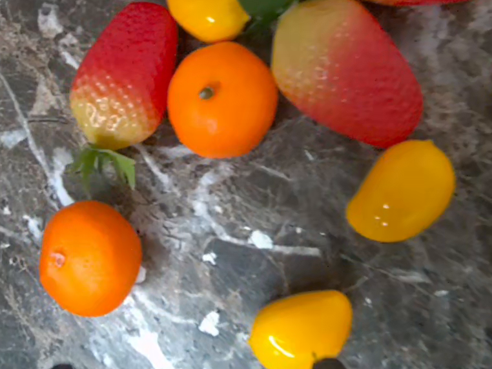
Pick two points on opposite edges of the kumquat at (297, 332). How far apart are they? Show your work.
Physical size ≈ 3.9 cm
Edges: (258, 359), (349, 299)
Apparent size = √((349 − 258)² + (359 − 299)²) = 109 px
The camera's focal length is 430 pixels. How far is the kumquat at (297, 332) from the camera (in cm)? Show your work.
Depth = focal length × physical size ÷ apparent size = 430 × 3.9 ÷ 109 = 15.4 cm
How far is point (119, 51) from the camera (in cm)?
17.1
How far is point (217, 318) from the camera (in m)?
0.183
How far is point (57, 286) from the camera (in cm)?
17.0
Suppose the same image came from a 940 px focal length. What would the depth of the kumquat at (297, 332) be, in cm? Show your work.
Depth = focal length × physical size ÷ apparent size = 940 × 3.9 ÷ 109 = 33.6 cm
